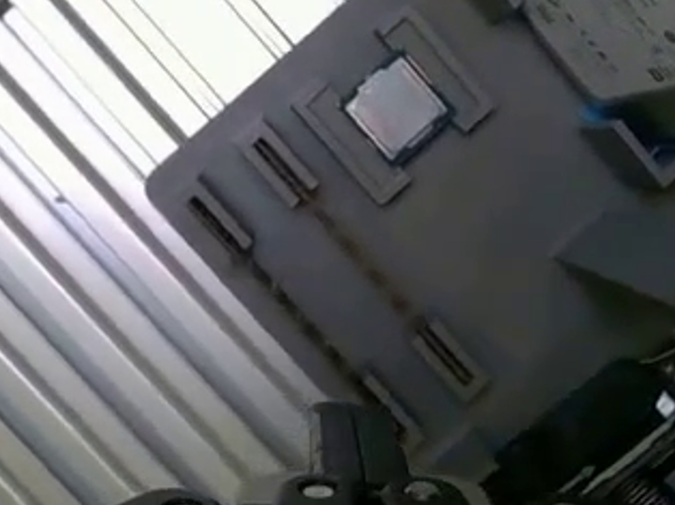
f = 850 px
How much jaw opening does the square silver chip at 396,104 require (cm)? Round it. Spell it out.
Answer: three centimetres
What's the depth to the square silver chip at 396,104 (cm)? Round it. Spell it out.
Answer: thirty-five centimetres
